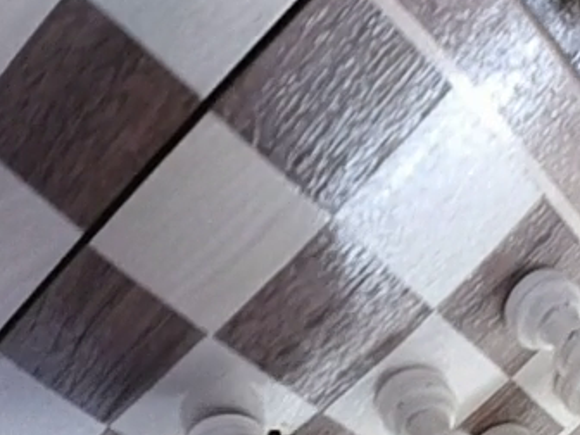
Relative to the camera, the point at (308,254) sits at a depth of ten centimetres.
The distance from the camera to the point at (258,168) is ten centimetres.
Looking through the camera, the point at (551,290) is about eleven centimetres away.
The camera sees the point at (116,252) at a depth of ten centimetres.
The camera's distance to the point at (209,50) comes out to nine centimetres.
From where the picture was taken, the point at (64,152) is about nine centimetres away.
The camera depth at the point at (513,170) is ten centimetres.
Taking depth into account, the point at (116,252) and the point at (308,254) are three centimetres apart.
